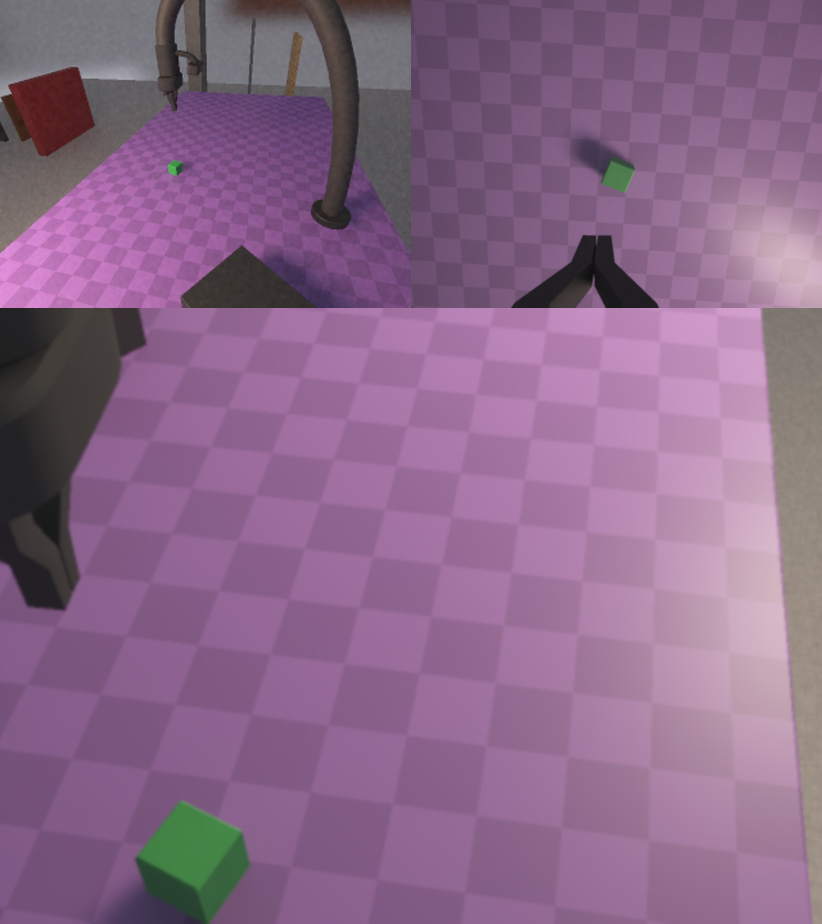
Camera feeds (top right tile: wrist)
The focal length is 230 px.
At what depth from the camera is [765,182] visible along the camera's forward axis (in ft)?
1.086

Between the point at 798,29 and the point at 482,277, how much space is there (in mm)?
585

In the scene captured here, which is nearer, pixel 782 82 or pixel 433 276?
pixel 782 82

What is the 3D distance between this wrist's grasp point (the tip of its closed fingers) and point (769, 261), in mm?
363

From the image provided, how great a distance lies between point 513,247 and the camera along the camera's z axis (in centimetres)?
35.3

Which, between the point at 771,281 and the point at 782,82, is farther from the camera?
the point at 771,281

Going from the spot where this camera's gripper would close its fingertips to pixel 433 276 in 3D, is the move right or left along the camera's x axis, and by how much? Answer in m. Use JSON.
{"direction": "left", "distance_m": 0.284}

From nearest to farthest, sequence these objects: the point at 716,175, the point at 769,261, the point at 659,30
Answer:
the point at 659,30 < the point at 716,175 < the point at 769,261

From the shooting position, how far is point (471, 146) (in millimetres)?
326

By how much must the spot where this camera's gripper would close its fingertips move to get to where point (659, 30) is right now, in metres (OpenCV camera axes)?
(0.066, -0.212, 0.177)

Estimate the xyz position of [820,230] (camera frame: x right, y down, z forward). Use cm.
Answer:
(31.1, 11.7, 34.3)

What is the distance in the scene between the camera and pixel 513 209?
1.122 feet

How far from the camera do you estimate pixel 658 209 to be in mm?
340

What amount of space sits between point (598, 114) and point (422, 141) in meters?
0.257

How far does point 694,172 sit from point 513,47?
30.5 cm

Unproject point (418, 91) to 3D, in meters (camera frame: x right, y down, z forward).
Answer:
(-0.275, -0.086, 0.313)

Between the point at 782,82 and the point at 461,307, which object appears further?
the point at 461,307

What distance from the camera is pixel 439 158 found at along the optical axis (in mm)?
329

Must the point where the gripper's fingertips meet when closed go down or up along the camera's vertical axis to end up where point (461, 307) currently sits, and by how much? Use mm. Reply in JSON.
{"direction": "down", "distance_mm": 206}

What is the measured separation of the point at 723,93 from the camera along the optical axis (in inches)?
12.19

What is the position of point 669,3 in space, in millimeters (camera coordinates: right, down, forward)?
(69, -195, 291)

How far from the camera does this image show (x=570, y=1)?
0.291 metres

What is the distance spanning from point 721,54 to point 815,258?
344 millimetres

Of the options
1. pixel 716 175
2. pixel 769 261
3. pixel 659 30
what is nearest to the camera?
pixel 659 30

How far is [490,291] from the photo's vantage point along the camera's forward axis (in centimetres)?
36.7

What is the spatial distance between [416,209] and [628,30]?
406mm

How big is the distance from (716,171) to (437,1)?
0.441 m
